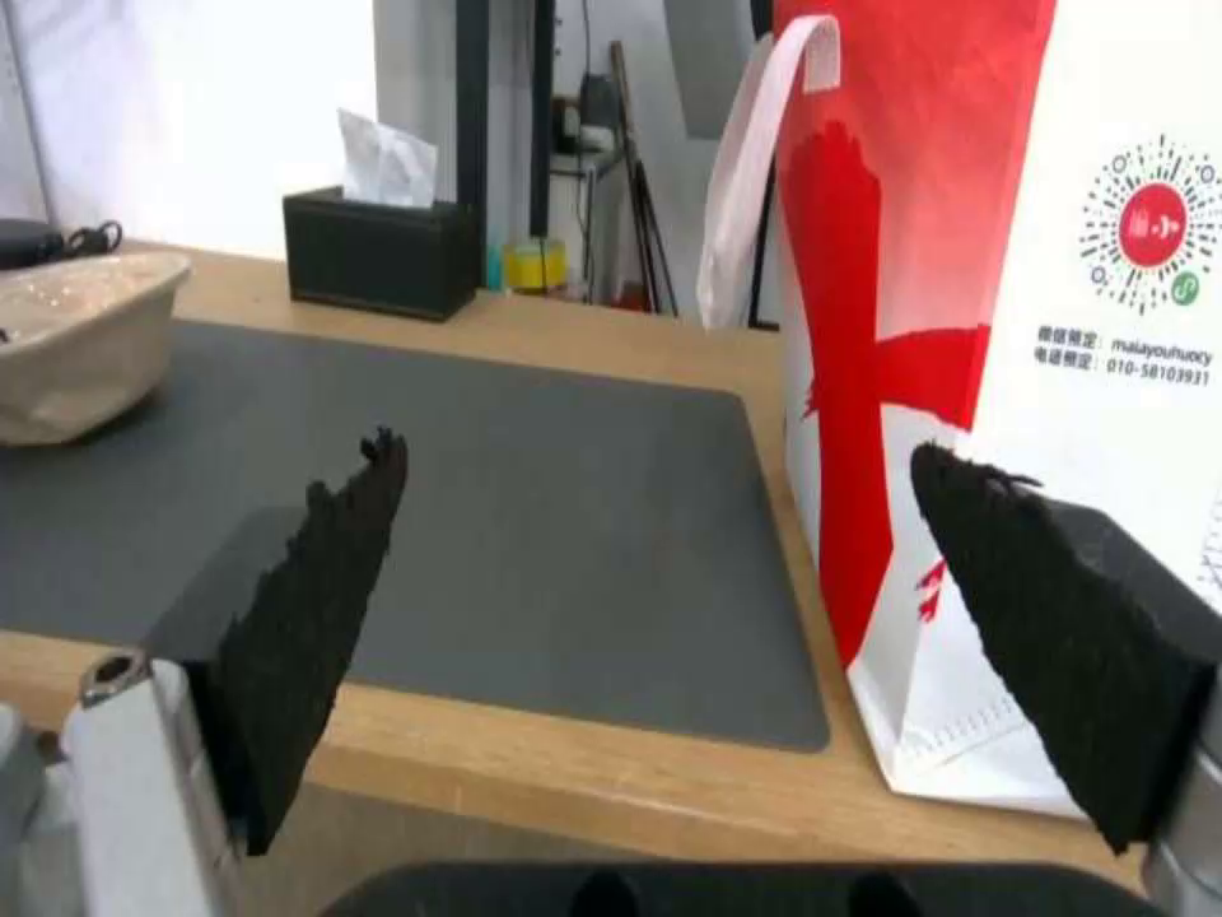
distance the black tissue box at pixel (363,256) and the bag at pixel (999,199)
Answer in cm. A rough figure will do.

approx. 68 centimetres

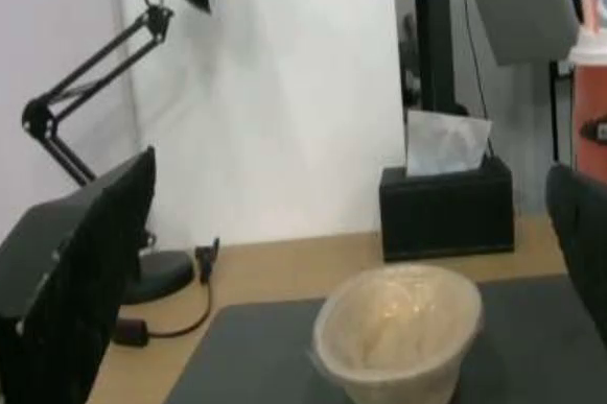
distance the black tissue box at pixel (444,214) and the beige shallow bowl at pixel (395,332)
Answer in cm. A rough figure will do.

approx. 28 centimetres

